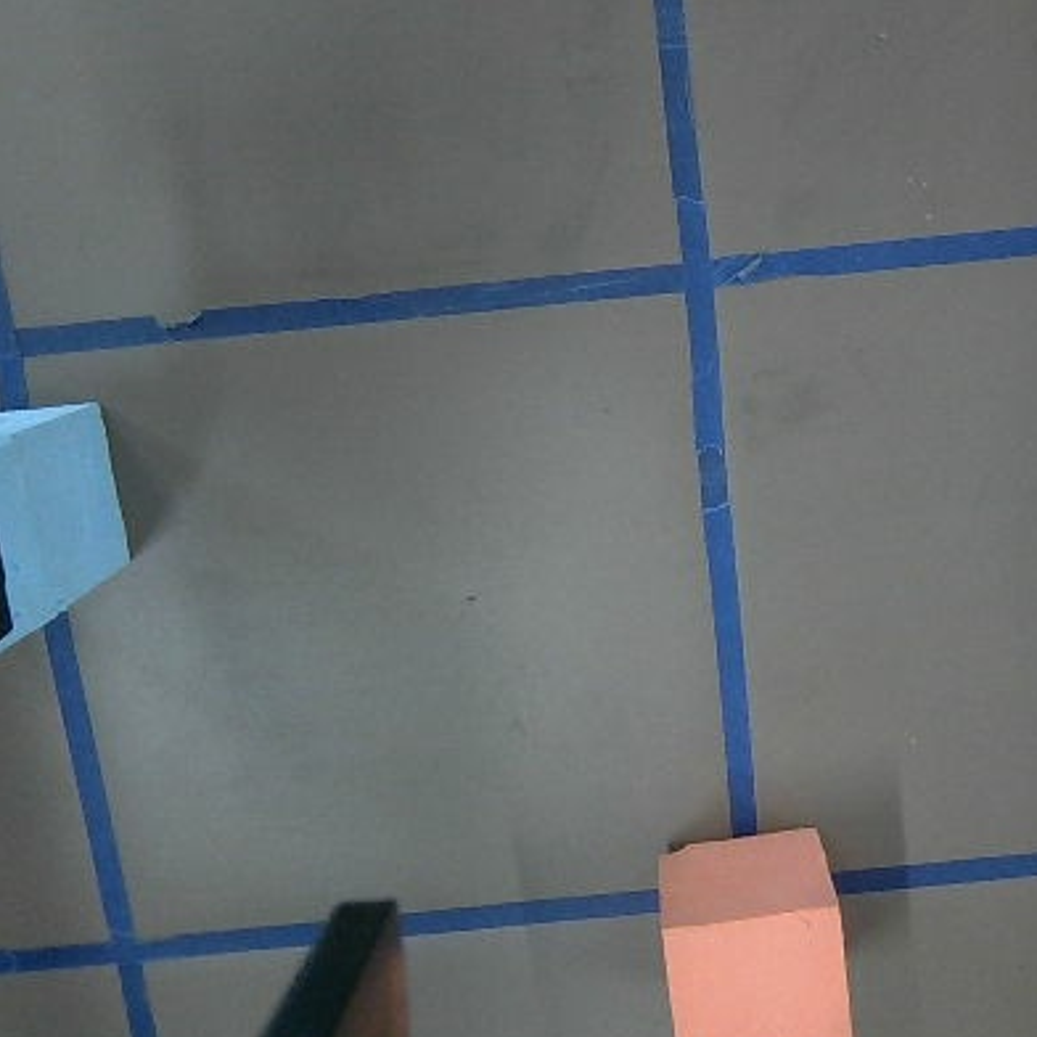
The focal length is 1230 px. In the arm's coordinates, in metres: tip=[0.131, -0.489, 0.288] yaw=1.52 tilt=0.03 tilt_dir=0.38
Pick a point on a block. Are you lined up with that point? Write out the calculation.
Block: at (752, 921)
Spot straight below the gripper: (701, 525)
Gap right in the image ~ 0.013 m
Gap up in the image ~ -0.131 m
Image right, in the arm's axes = (cos(yaw), sin(yaw)) = (cos(1.52), sin(1.52)) = (0.051, 0.999)
Image up, in the arm's axes = (-sin(yaw), cos(yaw)) = (-0.999, 0.051)
Move = gap right * image right + gap up * image up = 0.013 * (0.051, 0.999) + (-0.131) * (-0.999, 0.051) = (0.132, 0.006) m
Goal = tip + move = (0.131, -0.489) + (0.132, 0.006) = (0.263, -0.483) m
Distance to move = sqrt(0.132**2 + 0.006**2) = 0.132 m
Lined up (within 0.02 m)? 0.132 >= 0.02, so no
